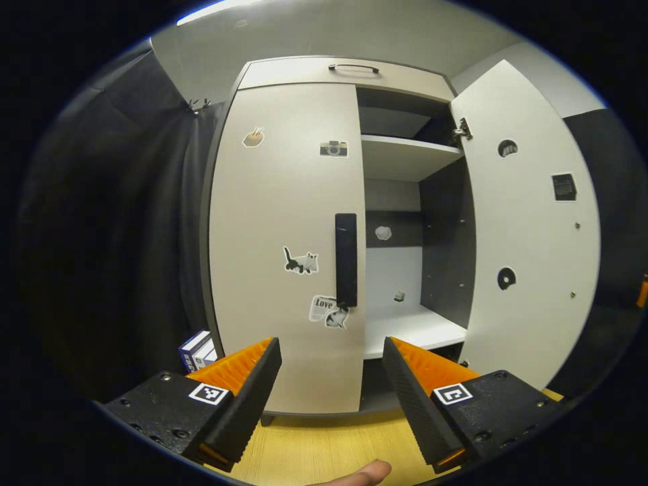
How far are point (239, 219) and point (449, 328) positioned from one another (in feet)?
1.664

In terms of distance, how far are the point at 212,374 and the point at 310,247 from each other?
25.1 cm

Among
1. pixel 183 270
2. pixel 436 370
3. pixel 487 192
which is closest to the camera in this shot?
pixel 436 370

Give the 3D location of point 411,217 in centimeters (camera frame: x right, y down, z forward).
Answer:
(26.2, -8.8, 60.8)

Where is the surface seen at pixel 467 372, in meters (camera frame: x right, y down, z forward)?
(0.075, 0.078, 0.075)

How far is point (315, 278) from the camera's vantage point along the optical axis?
32.1 centimetres

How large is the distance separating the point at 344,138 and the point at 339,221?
172mm

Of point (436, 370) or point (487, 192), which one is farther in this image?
point (487, 192)

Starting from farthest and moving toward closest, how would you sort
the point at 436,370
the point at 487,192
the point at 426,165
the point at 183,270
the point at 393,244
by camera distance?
the point at 183,270 > the point at 393,244 > the point at 426,165 > the point at 487,192 > the point at 436,370

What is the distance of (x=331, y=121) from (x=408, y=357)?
0.393 meters

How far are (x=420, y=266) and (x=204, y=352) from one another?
2.229ft

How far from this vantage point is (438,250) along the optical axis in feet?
1.705

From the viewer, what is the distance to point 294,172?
0.321 m

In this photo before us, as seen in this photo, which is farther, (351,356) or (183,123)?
(183,123)

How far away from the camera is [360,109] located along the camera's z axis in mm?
442

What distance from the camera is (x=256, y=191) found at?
0.319m

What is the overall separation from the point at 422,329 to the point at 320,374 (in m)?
0.256

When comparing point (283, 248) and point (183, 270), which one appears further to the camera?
point (183, 270)

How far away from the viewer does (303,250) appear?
321mm

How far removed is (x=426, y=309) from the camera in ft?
1.832

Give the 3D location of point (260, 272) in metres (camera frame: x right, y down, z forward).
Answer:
(-0.097, 0.051, 0.319)

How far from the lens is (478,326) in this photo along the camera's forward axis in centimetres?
31.1

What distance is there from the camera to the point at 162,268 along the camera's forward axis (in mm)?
635
